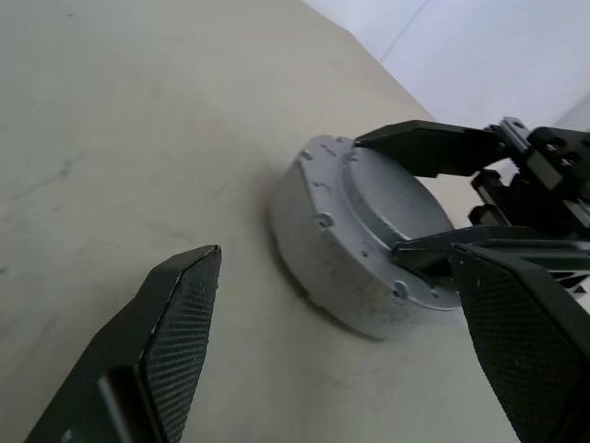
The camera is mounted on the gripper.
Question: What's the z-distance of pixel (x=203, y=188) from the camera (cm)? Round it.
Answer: 15 centimetres

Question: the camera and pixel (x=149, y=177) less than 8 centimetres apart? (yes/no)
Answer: no

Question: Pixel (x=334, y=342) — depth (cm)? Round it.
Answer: 14 centimetres

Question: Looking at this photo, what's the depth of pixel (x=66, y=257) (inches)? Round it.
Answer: 4 inches

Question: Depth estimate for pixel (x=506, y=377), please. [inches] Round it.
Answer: 3 inches

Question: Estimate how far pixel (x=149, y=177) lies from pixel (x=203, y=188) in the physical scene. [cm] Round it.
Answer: 2 centimetres

